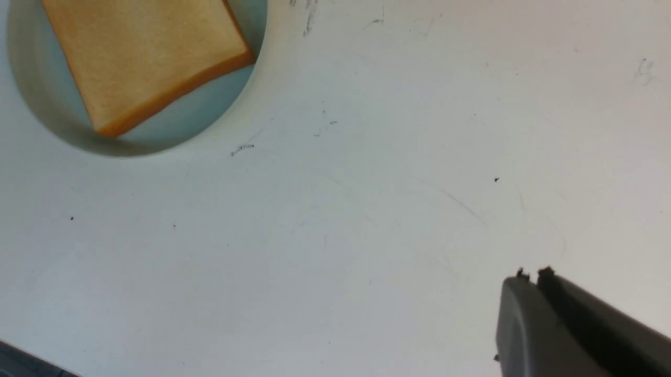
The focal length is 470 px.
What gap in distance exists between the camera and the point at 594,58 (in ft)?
0.954

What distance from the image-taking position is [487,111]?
0.979 ft

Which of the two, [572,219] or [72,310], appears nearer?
[572,219]

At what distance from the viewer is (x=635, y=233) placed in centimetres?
27.8

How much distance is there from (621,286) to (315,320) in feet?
0.601

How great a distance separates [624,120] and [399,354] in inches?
7.70

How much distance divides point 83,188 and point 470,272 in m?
0.273

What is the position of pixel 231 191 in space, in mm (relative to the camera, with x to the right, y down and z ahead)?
(-77, -4, 322)

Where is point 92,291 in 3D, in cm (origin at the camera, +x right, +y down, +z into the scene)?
(-17.7, 6.6, 33.3)

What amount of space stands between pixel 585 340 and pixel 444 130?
228 millimetres

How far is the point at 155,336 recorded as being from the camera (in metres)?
0.322

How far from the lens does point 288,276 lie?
310 mm

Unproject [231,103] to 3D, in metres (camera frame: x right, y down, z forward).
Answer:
(-0.078, -0.064, 0.324)

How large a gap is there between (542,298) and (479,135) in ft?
0.700

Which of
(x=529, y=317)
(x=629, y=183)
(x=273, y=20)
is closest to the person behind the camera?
(x=529, y=317)

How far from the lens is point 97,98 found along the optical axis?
0.318m

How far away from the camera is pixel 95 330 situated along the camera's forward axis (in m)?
0.330

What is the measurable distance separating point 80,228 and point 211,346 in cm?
12.7

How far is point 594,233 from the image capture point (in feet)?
0.923

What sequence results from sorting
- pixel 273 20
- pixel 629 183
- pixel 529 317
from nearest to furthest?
pixel 529 317
pixel 629 183
pixel 273 20

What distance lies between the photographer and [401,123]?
0.307 metres
